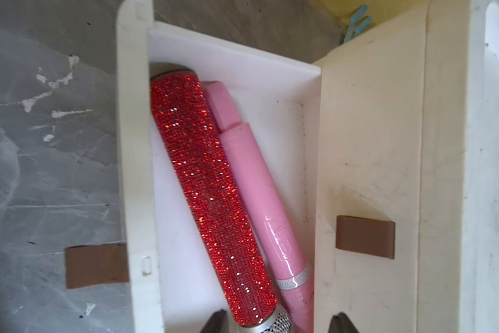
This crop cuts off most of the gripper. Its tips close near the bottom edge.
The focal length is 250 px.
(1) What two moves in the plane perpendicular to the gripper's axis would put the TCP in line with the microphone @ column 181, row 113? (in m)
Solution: Move the gripper 0.064 m left and 0.054 m up.
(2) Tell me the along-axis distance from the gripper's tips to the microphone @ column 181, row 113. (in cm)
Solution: Around 10.8 cm forward.
